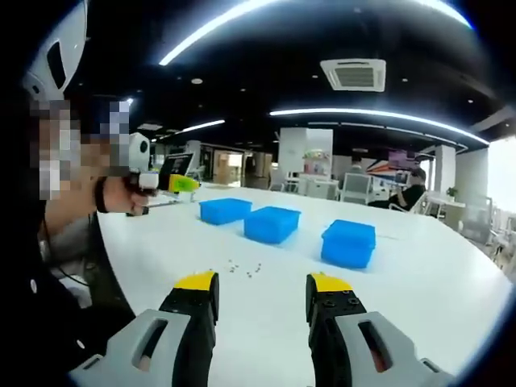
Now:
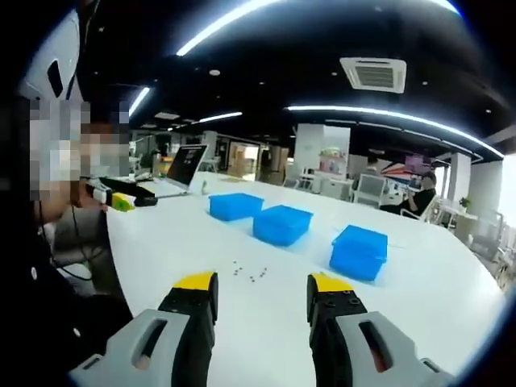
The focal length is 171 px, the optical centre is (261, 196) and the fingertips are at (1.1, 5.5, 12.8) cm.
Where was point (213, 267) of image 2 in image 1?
[209, 266]
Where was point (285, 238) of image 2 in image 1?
[276, 236]
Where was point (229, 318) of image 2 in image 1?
[228, 314]
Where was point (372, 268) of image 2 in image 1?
[363, 257]
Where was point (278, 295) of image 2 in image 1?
[275, 287]
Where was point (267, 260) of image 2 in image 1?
[260, 257]
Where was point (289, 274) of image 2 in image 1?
[283, 269]
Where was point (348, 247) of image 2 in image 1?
[338, 240]
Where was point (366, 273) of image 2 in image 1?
[356, 262]
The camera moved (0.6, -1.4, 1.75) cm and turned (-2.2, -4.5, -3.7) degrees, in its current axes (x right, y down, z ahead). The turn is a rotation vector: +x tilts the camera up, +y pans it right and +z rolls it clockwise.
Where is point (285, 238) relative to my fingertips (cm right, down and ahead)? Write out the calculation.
In image 1: (276, 236)
Lens distortion: small
Corrected for the turn = (276, 236) rotated by (2.2, 4.5, 3.7) degrees = (287, 231)
Disparity in y = 231 - 238 = -7 px, too small to triangulate
Depth by eye ~ 38.9 cm
Right of the camera ~ 5.8 cm
Down from the camera ~ 9.9 cm
From the fingertips = (right, down, depth) - fingertips = (5.8, 9.9, 38.9) - (1.1, 5.5, 12.8) = (4.7, 4.4, 26.1) cm
Would closing now pinch that exact spot? no
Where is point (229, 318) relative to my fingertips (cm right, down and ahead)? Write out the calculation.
In image 1: (228, 314)
Lens distortion: too large to triangulate
Depth by eye ~ 17.6 cm
Right of the camera ~ -4.1 cm
Down from the camera ~ 15.7 cm
From the fingertips = (right, down, depth) - fingertips = (-4.1, 15.7, 17.6) - (1.1, 5.5, 12.8) = (-5.2, 10.2, 4.8) cm
Would closing now pinch that exact spot? no
